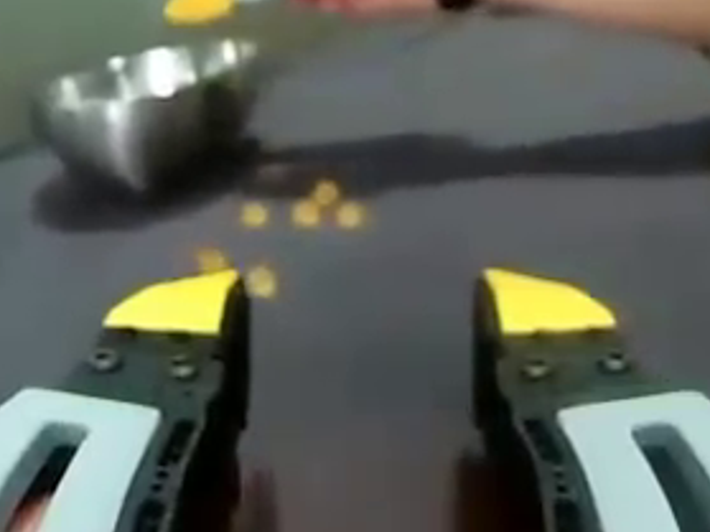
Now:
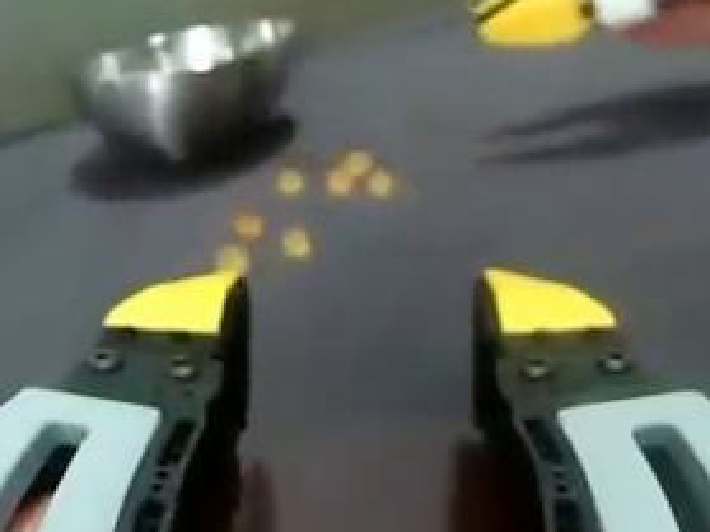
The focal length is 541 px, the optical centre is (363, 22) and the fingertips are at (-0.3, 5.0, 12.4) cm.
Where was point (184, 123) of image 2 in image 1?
[145, 151]
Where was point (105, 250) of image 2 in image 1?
[69, 281]
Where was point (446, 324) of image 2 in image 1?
[436, 334]
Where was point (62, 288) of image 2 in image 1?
[29, 318]
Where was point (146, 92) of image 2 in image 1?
[105, 120]
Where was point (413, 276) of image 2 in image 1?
[396, 292]
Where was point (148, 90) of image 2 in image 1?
[108, 118]
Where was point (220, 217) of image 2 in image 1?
[185, 248]
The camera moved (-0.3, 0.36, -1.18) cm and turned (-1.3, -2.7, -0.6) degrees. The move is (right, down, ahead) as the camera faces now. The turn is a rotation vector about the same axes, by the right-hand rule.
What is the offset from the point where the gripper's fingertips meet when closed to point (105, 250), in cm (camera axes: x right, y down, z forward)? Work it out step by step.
In image 1: (69, 281)
Lens distortion: too large to triangulate
Depth ≈ 28.1 cm
Right of the camera ≈ -15.7 cm
Down from the camera ≈ 13.9 cm
Offset = (right, down, depth) - fingertips = (-15.7, 13.9, 28.1) - (-0.3, 5.0, 12.4) = (-15.4, 8.9, 15.7) cm
Would closing now pinch that exact spot? no
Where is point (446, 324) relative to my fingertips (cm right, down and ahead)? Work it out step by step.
In image 1: (436, 334)
Lens distortion: too large to triangulate
Depth ≈ 19.2 cm
Right of the camera ≈ 3.3 cm
Down from the camera ≈ 12.2 cm
Offset = (right, down, depth) - fingertips = (3.3, 12.2, 19.2) - (-0.3, 5.0, 12.4) = (3.6, 7.2, 6.8) cm
Would closing now pinch that exact spot? no
